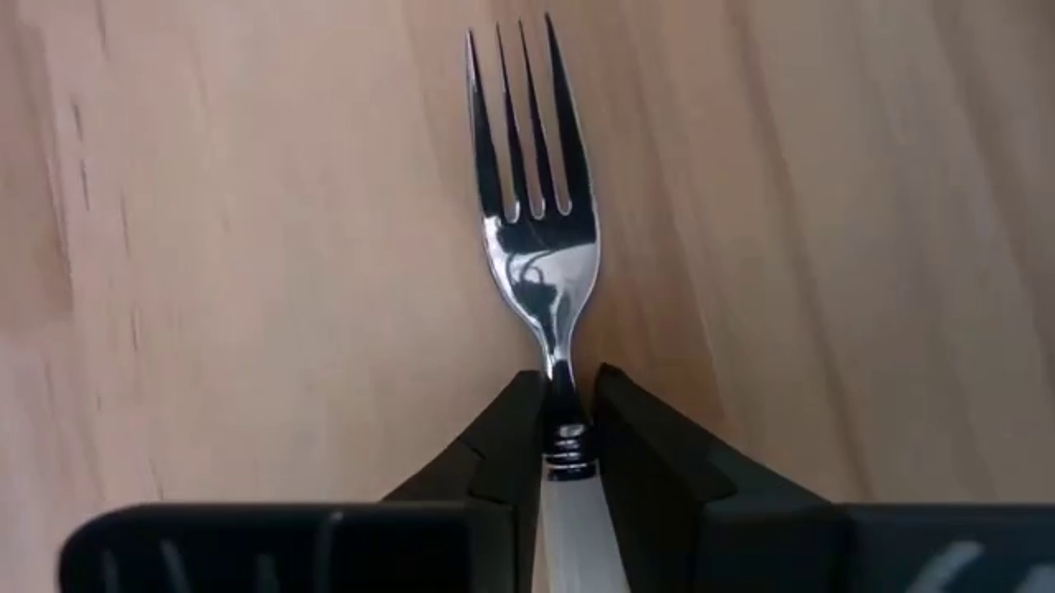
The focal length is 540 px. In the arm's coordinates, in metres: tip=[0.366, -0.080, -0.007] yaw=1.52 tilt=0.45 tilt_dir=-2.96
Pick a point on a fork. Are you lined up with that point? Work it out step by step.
Fork: at (536, 247)
Spot straight below the gripper: (574, 390)
Error right in the picture: about -0.007 m
Error up in the picture: about 0.029 m
Picture right, in the arm's axes = (cos(yaw), sin(yaw)) = (cos(1.52), sin(1.52)) = (0.051, 0.999)
Picture up, in the arm's axes = (-sin(yaw), cos(yaw)) = (-0.999, 0.051)
Move = error right * picture right + error up * picture up = -0.007 * (0.051, 0.999) + 0.029 * (-0.999, 0.051) = (-0.029, -0.006) m
Goal = tip + move = (0.366, -0.080) + (-0.029, -0.006) = (0.337, -0.086) m
Distance to move = sqrt((-0.029)^2 + (-0.006)^2) = 0.030 m
Lined up (within 0.02 m)? 0.030 >= 0.02, so no
